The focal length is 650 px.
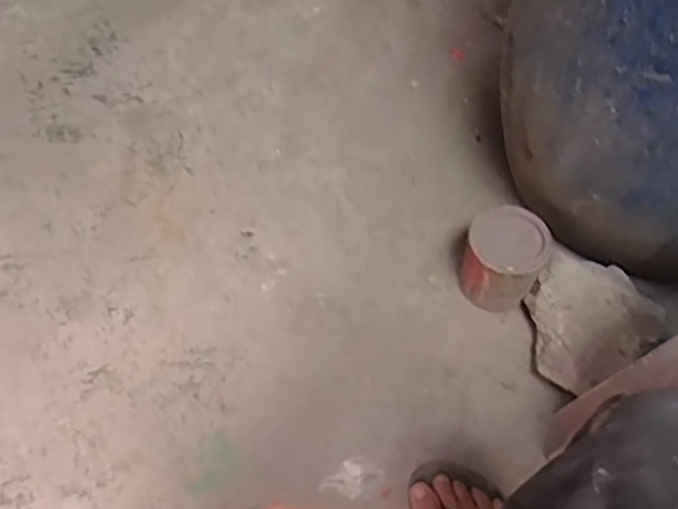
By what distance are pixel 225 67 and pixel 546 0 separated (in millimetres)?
618

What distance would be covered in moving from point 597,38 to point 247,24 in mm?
720

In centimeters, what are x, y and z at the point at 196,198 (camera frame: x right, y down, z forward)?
(-22.1, -8.7, 100.2)

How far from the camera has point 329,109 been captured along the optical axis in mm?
1083

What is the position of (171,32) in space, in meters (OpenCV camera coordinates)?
(-0.304, -0.403, 1.173)

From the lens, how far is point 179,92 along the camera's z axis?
111.6 cm

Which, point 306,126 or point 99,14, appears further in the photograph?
point 99,14

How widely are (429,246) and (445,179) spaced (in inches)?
4.61

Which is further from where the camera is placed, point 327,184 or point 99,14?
point 99,14

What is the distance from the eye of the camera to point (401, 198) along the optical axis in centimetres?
99.7

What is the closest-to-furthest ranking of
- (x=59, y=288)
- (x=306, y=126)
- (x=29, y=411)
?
(x=29, y=411) < (x=59, y=288) < (x=306, y=126)

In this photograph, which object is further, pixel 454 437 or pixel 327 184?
pixel 327 184

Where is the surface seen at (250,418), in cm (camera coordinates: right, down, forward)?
(-11.4, 21.2, 84.0)

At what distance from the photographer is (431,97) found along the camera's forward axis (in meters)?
1.090

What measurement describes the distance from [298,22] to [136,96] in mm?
323

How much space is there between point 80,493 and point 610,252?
2.419 ft

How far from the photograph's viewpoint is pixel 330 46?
116.0 centimetres

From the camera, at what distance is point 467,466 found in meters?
0.810

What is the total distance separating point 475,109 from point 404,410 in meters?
0.507

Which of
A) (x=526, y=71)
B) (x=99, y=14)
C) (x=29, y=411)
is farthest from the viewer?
(x=99, y=14)

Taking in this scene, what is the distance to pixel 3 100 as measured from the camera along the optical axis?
108.2 cm

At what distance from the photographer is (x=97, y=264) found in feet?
3.105

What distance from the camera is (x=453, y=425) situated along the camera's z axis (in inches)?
32.73
